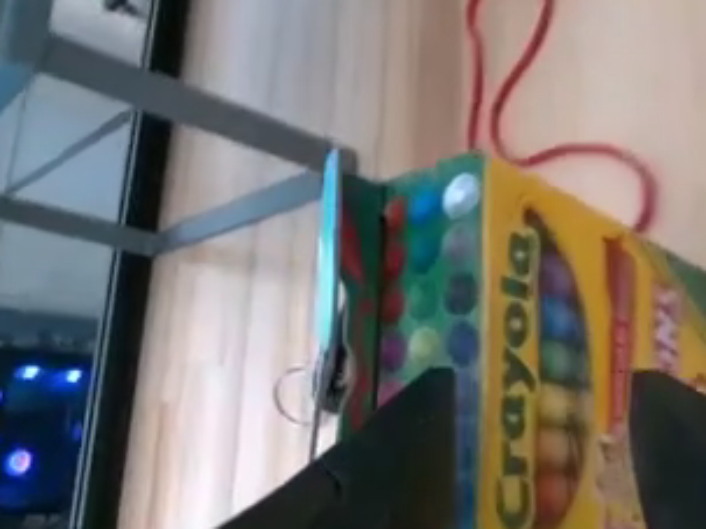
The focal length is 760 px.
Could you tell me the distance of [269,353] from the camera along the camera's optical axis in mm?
357

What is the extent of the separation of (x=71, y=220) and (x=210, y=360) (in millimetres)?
130

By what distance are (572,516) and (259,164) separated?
1.011ft

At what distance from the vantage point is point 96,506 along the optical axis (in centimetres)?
46.3

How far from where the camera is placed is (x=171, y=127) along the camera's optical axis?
1.684ft

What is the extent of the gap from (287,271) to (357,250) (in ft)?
0.760

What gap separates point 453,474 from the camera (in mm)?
96

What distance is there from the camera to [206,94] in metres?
0.288

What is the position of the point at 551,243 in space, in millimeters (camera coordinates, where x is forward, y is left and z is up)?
(128, -35, 4)

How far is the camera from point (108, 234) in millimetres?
477

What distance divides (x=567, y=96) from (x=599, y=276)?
11.5 centimetres

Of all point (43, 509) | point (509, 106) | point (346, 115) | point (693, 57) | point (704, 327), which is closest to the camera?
point (704, 327)

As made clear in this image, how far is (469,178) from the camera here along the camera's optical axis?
0.120 m

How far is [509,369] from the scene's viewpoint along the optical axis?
115 millimetres

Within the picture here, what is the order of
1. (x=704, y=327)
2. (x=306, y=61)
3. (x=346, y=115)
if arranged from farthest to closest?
(x=306, y=61)
(x=346, y=115)
(x=704, y=327)

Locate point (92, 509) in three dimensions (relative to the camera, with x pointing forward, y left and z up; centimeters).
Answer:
(46.3, 14.8, -14.2)

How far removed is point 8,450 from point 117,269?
6.727ft

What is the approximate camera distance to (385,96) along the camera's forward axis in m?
0.321

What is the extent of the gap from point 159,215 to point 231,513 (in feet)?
0.700

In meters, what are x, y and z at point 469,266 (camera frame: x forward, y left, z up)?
(0.116, -0.018, 0.000)

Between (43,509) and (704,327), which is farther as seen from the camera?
(43,509)

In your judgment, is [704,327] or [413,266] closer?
[413,266]
